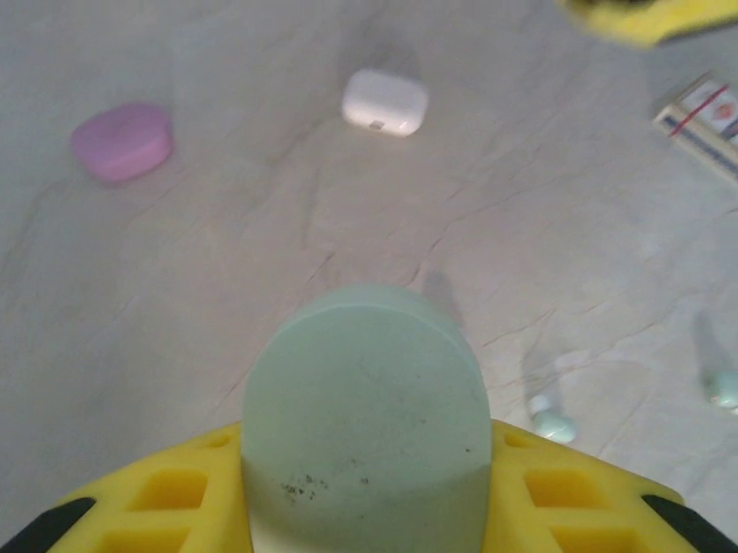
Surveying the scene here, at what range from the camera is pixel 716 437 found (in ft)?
0.829

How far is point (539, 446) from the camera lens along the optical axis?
0.243ft

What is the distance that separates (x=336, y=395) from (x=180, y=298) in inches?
8.71

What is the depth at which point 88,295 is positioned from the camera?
0.260 meters

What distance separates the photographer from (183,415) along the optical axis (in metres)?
0.237

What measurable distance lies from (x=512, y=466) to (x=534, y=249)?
25.0cm

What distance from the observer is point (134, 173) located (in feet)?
0.951

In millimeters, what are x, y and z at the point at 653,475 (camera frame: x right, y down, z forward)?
(157, 106, 241)

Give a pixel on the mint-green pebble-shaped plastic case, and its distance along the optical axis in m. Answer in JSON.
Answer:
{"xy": [367, 421], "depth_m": 0.067}

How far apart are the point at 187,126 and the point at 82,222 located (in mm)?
97

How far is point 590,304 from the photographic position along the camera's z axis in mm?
282

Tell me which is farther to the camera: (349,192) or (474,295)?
(349,192)

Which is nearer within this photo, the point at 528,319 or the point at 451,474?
the point at 451,474

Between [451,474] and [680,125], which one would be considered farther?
[680,125]

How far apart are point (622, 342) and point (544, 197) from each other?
0.109 metres

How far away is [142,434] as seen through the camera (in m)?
0.231

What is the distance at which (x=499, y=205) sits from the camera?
309 millimetres

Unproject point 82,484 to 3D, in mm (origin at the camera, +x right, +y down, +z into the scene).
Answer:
(-137, 101, 219)
